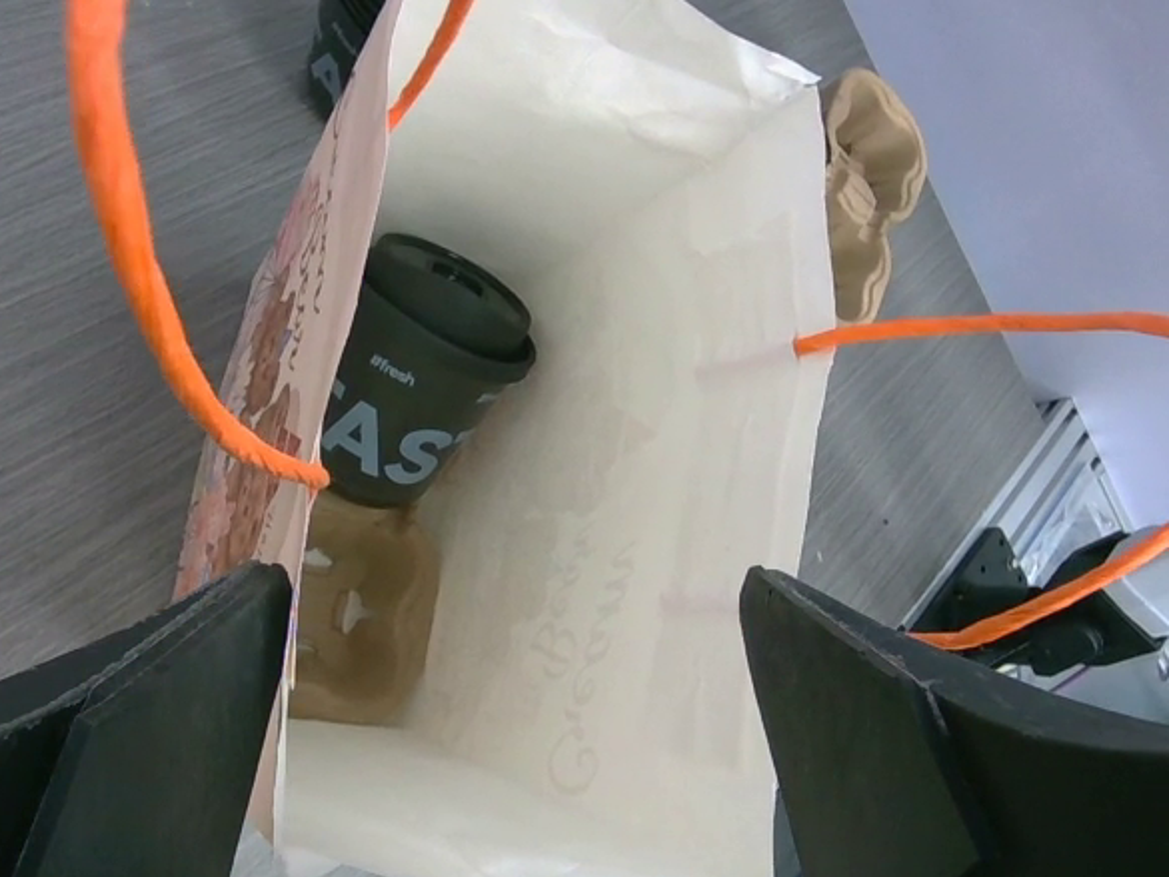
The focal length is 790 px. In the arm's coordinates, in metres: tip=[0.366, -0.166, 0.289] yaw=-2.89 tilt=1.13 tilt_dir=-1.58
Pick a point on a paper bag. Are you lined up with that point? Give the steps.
Paper bag: at (572, 778)
Spot straight below the gripper: (257, 612)
Error right in the picture ≈ 0.071 m
Error up in the picture ≈ -0.057 m
Picture right, in the arm's axes = (cos(yaw), sin(yaw)) = (cos(-2.89), sin(-2.89)) = (-0.969, -0.249)
Picture up, in the arm's axes = (-sin(yaw), cos(yaw)) = (0.249, -0.969)
Move = error right * picture right + error up * picture up = 0.071 * (-0.969, -0.249) + (-0.057) * (0.249, -0.969) = (-0.083, 0.038) m
Goal = tip + move = (0.366, -0.166) + (-0.083, 0.038) = (0.283, -0.128) m
Distance to move = sqrt((-0.083)^2 + 0.038^2) = 0.091 m
Lined up (within 0.02 m)? 0.091 >= 0.02, so no
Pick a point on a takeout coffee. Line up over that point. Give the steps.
Takeout coffee: at (438, 340)
Spot straight below the gripper: (257, 612)
Error right in the picture ≈ 0.035 m
Error up in the picture ≈ 0.096 m
Picture right, in the arm's axes = (cos(yaw), sin(yaw)) = (cos(-2.89), sin(-2.89)) = (-0.969, -0.249)
Picture up, in the arm's axes = (-sin(yaw), cos(yaw)) = (0.249, -0.969)
Move = error right * picture right + error up * picture up = 0.035 * (-0.969, -0.249) + 0.096 * (0.249, -0.969) = (-0.010, -0.102) m
Goal = tip + move = (0.366, -0.166) + (-0.010, -0.102) = (0.356, -0.268) m
Distance to move = sqrt((-0.010)^2 + (-0.102)^2) = 0.102 m
Already lined up (within 0.02 m)? 0.102 >= 0.02, so no
